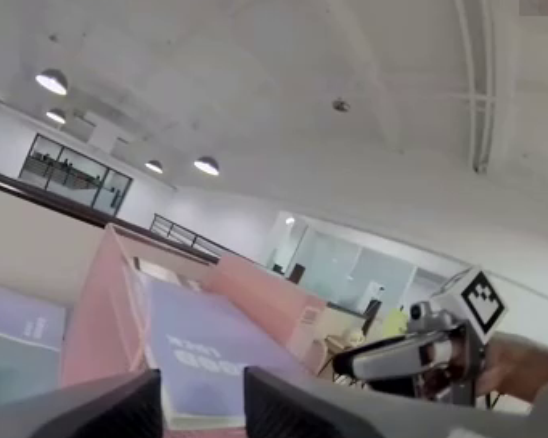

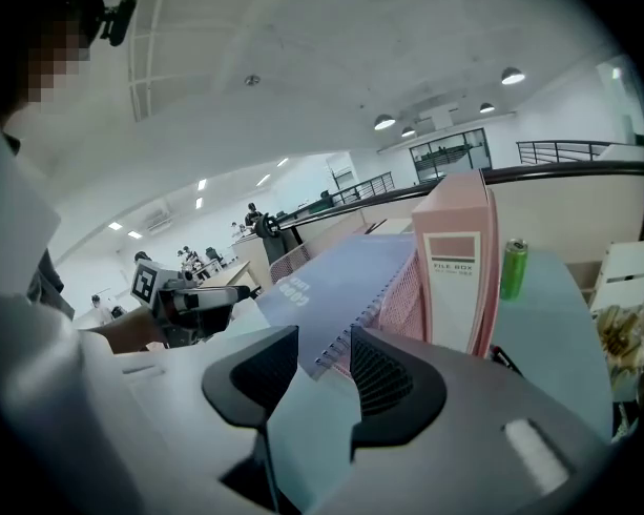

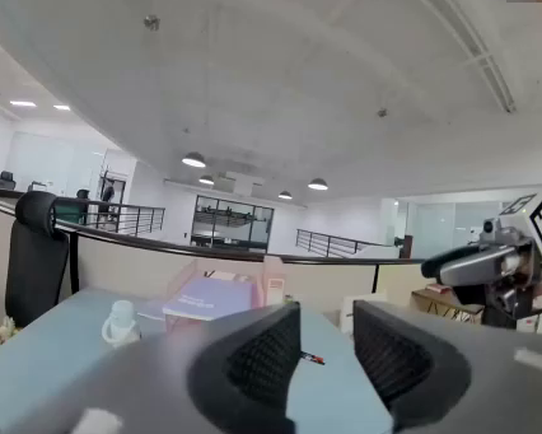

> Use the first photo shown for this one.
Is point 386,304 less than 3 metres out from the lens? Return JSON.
{"estimate": false}
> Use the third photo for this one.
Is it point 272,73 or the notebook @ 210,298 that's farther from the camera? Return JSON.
{"estimate": "point 272,73"}
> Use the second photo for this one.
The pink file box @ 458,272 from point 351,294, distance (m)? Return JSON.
{"estimate_m": 0.10}
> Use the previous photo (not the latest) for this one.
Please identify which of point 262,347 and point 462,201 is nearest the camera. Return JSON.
{"estimate": "point 262,347"}
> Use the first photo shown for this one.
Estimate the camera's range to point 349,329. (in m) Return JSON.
{"estimate_m": 2.25}
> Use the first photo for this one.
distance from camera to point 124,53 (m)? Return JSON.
{"estimate_m": 3.25}
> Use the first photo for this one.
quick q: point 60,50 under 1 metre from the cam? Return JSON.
{"estimate": false}
